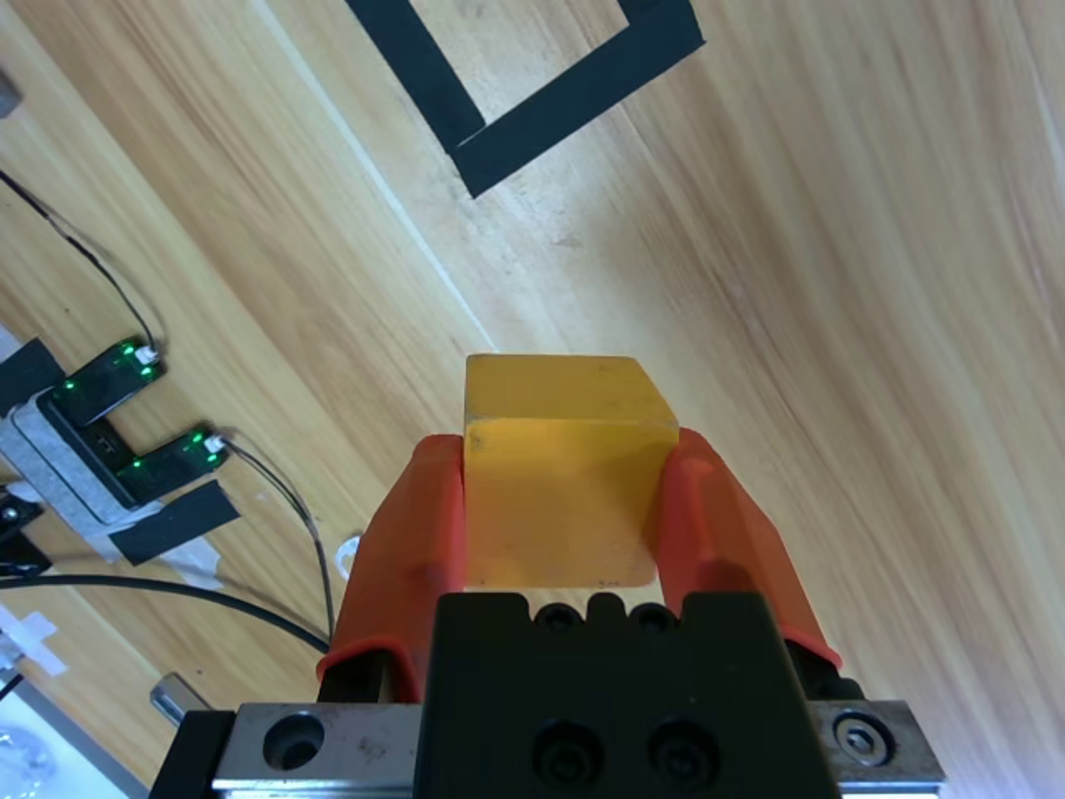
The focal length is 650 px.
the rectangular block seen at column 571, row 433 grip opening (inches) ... 1.5
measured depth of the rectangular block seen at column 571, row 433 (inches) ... 4.9
